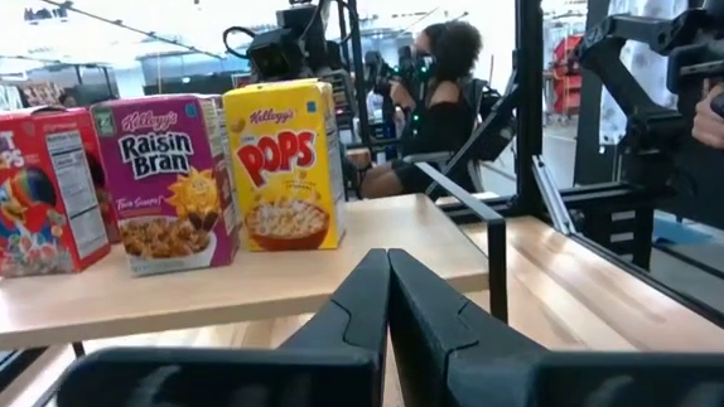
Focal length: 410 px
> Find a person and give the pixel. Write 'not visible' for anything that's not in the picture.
(445, 98)
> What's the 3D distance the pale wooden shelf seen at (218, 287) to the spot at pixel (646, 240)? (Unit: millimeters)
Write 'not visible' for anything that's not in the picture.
Roughly 810 millimetres in a straight line.
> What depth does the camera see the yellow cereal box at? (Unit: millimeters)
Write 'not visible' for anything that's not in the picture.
Depth: 295 millimetres.
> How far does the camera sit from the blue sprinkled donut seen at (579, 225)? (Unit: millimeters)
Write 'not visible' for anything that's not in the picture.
not visible
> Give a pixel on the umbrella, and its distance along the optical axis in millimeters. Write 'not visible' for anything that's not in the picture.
not visible
